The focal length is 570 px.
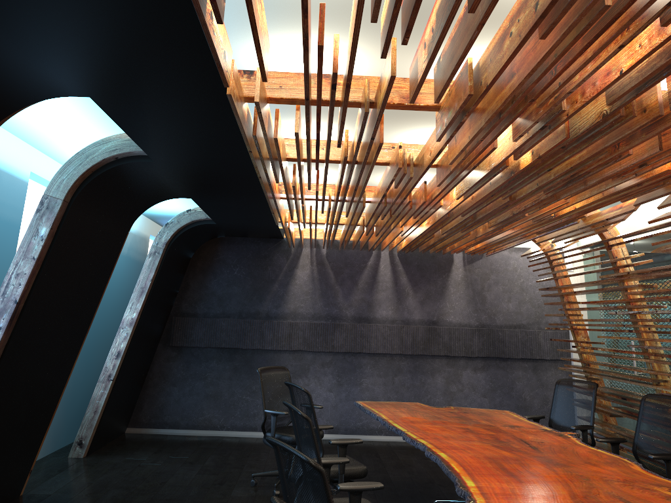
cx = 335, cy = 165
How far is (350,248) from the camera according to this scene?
31.6ft

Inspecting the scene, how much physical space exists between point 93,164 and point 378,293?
581 centimetres

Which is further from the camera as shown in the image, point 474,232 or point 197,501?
point 474,232

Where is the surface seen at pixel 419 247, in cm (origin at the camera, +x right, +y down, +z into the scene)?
(129, 127, 888)

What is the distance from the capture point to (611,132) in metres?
3.64

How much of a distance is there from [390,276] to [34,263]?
608 cm

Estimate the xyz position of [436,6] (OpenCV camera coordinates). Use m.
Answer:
(0.43, -0.68, 2.46)

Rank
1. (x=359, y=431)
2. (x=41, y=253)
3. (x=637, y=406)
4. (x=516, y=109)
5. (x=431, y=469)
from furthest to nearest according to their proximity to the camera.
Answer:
(x=359, y=431)
(x=431, y=469)
(x=637, y=406)
(x=41, y=253)
(x=516, y=109)

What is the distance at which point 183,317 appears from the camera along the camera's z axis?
926 cm

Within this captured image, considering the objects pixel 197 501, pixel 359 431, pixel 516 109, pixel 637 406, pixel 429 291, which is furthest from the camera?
pixel 429 291

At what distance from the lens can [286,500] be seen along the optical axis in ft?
9.08

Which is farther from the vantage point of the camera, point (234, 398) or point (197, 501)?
point (234, 398)

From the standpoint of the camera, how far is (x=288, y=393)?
6.78 metres

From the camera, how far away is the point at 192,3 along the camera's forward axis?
2.19 meters

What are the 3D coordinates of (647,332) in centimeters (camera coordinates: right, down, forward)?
(313, 168, 578)

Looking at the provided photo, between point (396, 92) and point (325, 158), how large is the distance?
85 cm

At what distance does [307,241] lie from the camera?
965cm

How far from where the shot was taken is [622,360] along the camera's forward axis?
8.29 metres

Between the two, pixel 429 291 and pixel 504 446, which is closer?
pixel 504 446

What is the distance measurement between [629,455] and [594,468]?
12.0ft

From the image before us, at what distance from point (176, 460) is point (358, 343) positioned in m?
3.22

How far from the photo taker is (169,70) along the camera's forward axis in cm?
308

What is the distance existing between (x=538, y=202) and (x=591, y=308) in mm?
2280
